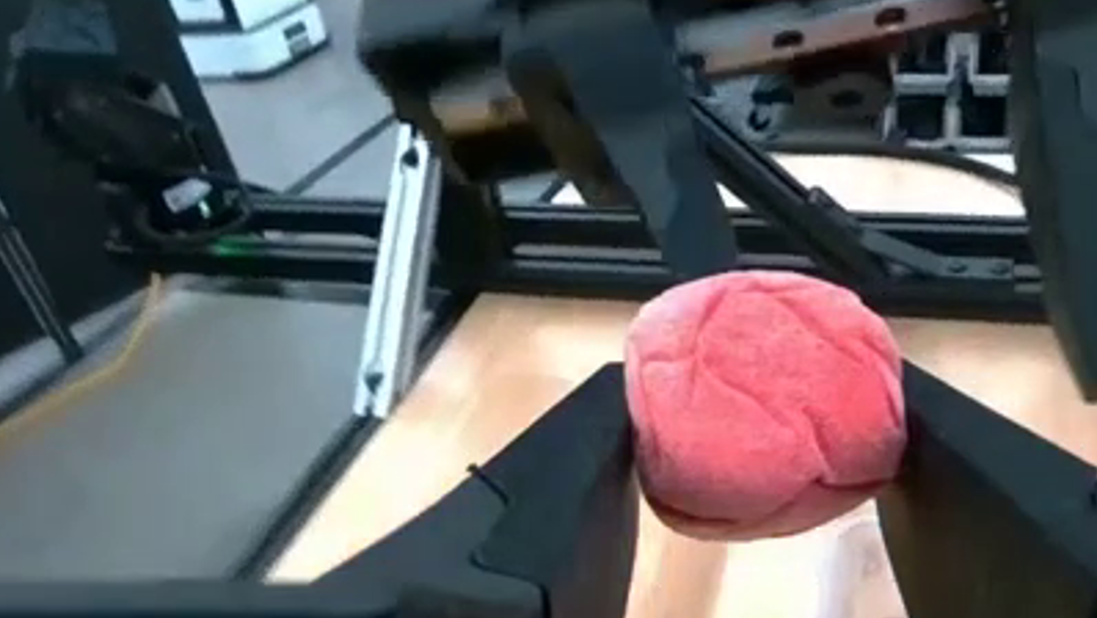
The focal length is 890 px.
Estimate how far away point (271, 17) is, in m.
3.574
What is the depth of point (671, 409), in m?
0.087
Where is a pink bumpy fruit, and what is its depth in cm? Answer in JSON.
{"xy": [764, 406], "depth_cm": 8.6}
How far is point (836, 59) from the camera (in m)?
0.192
